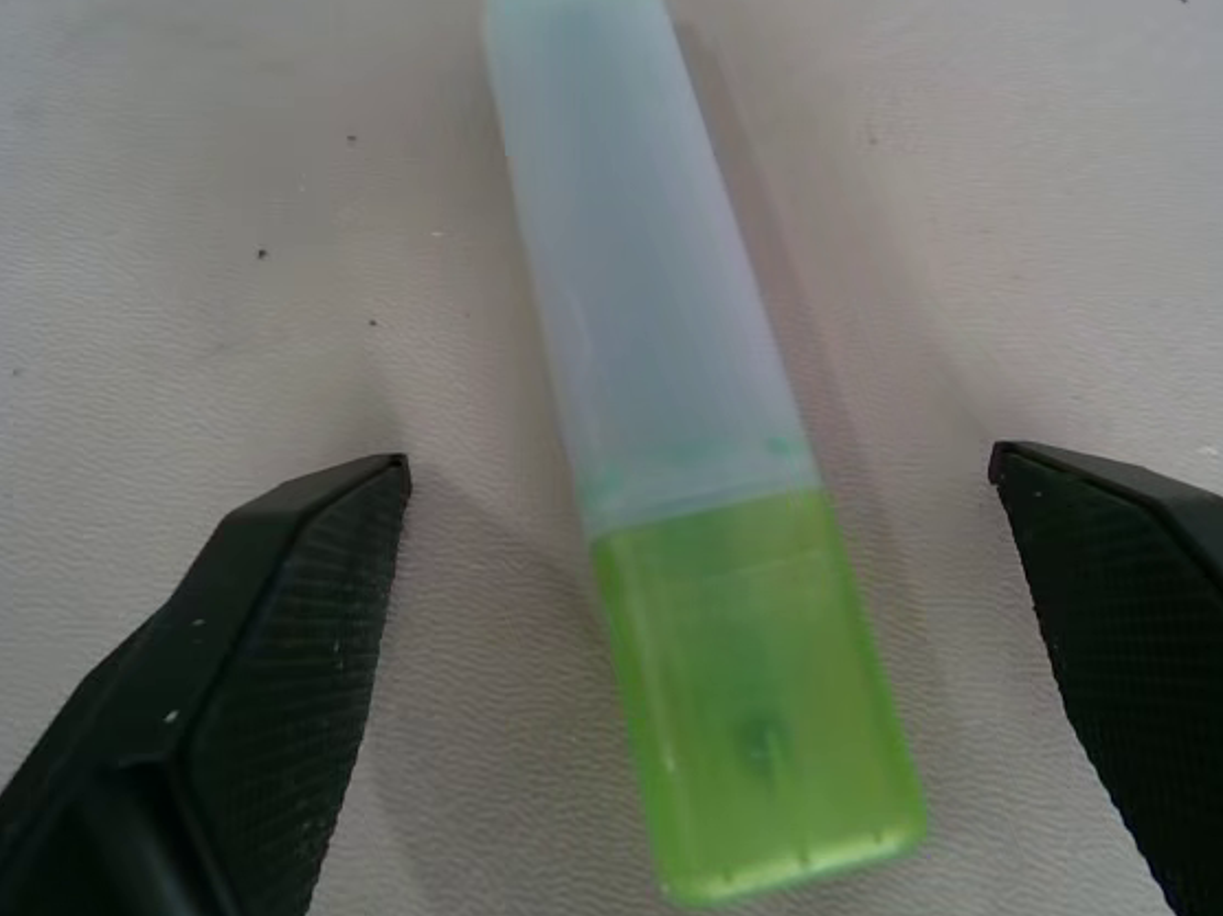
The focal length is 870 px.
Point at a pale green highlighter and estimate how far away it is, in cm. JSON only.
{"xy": [773, 774], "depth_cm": 7.7}
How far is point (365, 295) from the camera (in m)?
0.111
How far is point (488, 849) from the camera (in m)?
0.087
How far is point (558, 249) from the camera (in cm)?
9.9
